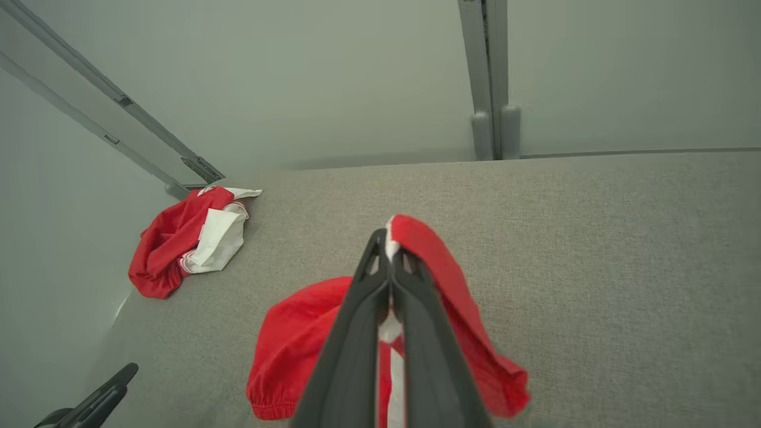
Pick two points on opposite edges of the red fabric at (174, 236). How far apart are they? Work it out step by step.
Actual span: about 17.4 cm
Edge pixels: (140, 292), (199, 196)
Apparent span = sqrt((199 - 140)^2 + (292 - 196)^2) = 113 px
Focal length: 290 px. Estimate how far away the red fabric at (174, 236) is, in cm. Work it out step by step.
Depth = focal length * actual span / apparent span = 290 * 17.4 / 113 = 44.7 cm
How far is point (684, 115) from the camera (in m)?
0.444
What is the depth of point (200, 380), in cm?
34.0
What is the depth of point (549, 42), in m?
0.425
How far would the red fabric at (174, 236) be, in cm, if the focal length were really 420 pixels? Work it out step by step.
Depth = focal length * actual span / apparent span = 420 * 17.4 / 113 = 64.7 cm
